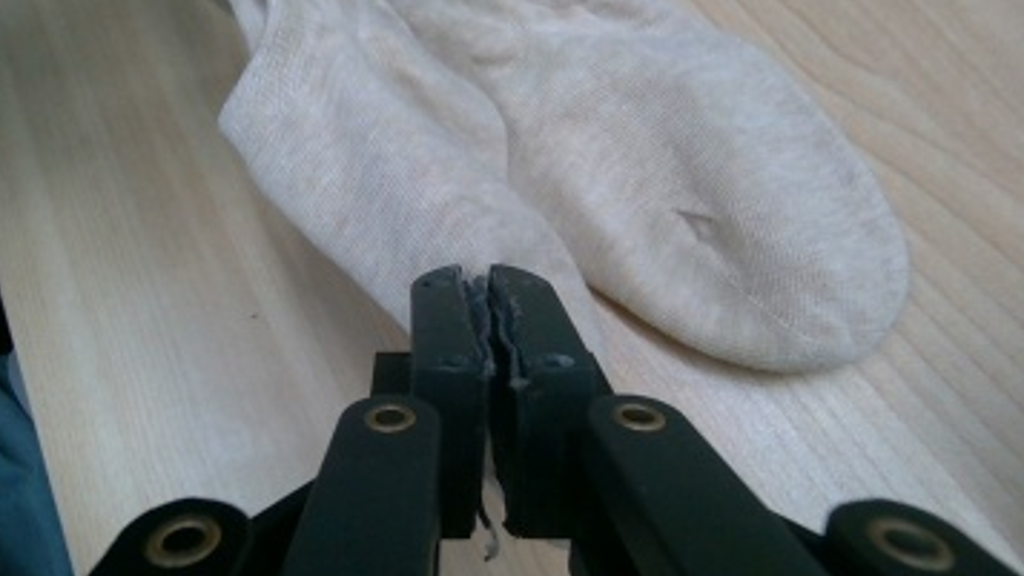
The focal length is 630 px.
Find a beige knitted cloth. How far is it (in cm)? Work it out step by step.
Pixel: (489, 113)
Opposite edges: (230, 99), (883, 194)
Size in pixels = √((883 - 230)² + (194 - 99)²) = 660 px
True size ≈ 16.6 cm
Distance = focal length · true size / size in pixels = 630 · 16.6 / 660 = 15.8 cm
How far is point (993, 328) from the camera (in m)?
0.141
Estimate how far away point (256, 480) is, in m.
0.169
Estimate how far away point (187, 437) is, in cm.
17.8
